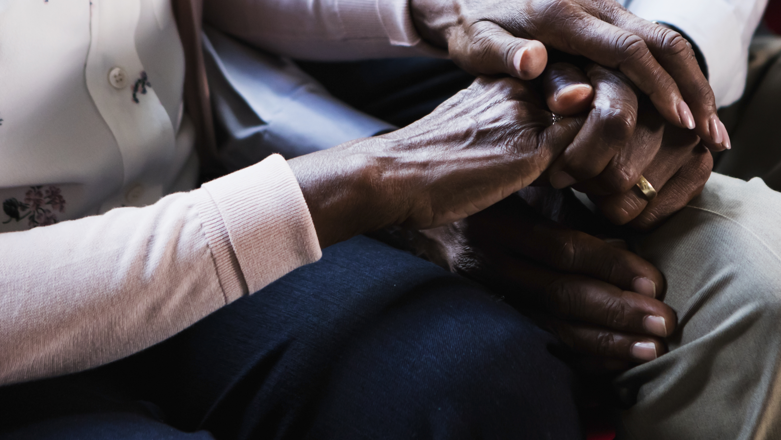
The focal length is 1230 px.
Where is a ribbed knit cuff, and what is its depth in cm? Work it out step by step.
Position in the image: (257, 226)
Edges: (249, 292), (265, 158)
Apparent span = sqrt((265 - 249)^2 + (292 - 158)^2) = 135 px
Actual span ≈ 7.5 cm
Distance = focal length * actual span / apparent span = 1230 * 7.5 / 135 = 68.3 cm
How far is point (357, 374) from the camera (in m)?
0.725
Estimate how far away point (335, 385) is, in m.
0.728
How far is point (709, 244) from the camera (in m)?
0.770
